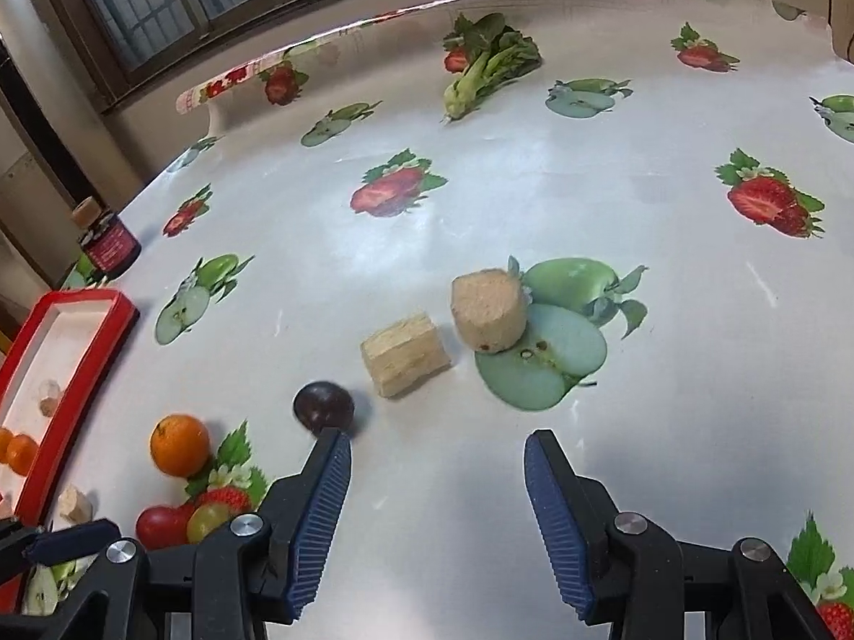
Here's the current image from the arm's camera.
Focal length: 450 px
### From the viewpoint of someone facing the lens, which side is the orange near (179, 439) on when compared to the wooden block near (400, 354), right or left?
right

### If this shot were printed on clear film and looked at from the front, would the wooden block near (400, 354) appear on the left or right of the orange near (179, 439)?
right

